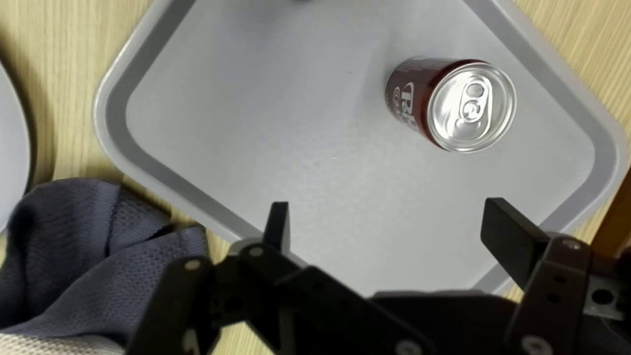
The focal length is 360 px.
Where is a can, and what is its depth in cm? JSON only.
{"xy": [450, 95], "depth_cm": 21.2}
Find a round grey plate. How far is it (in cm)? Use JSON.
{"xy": [14, 128], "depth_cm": 29.2}
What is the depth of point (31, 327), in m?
0.272
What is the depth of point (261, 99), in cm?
30.6
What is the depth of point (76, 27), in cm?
28.1
